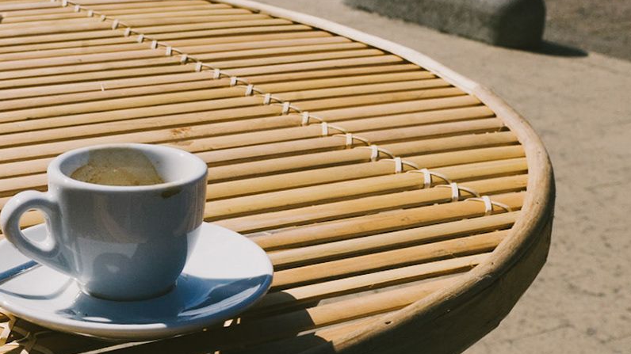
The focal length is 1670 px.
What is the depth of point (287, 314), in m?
0.684
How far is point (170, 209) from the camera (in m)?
0.644
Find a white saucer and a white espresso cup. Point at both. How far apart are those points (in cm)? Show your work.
White saucer: at (162, 315), depth ≈ 65.0 cm
White espresso cup: at (115, 218), depth ≈ 63.9 cm
Offset in the image plane ≈ 4.2 cm
Depth offset = 65.0 − 63.9 = 1.1 cm
Total distance = √(offset in the image plane² + depth offset²) = √(4.2² + 1.1²) = 4.3 cm
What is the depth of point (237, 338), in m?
0.665
